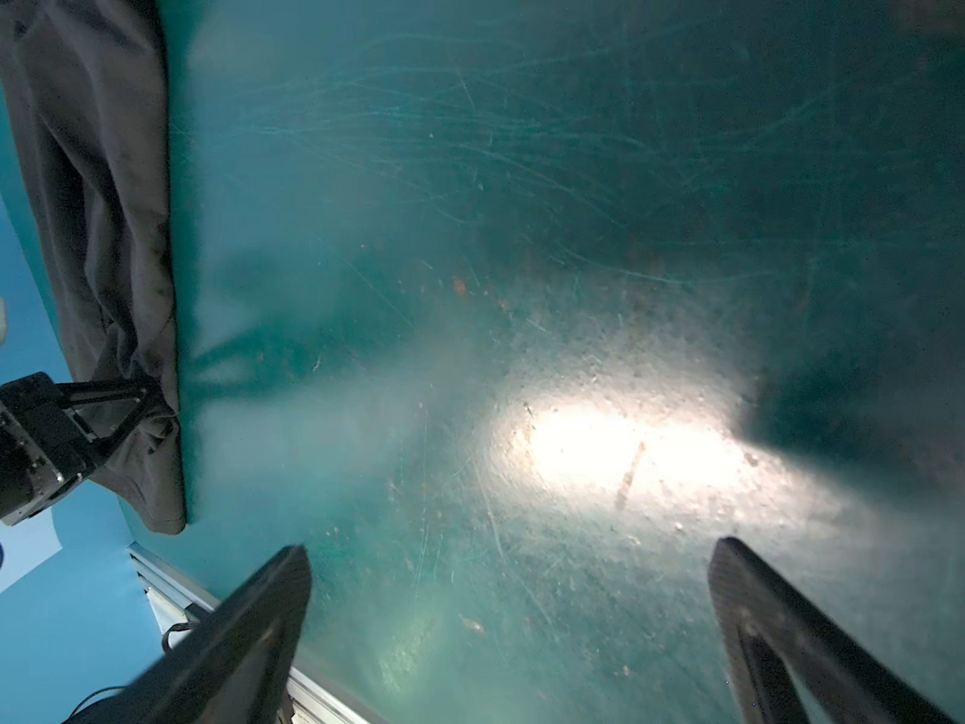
* **TCP delta to the black cloth at (79, 61):** Left: 25 centimeters, up: 12 centimeters, forward: 24 centimeters.
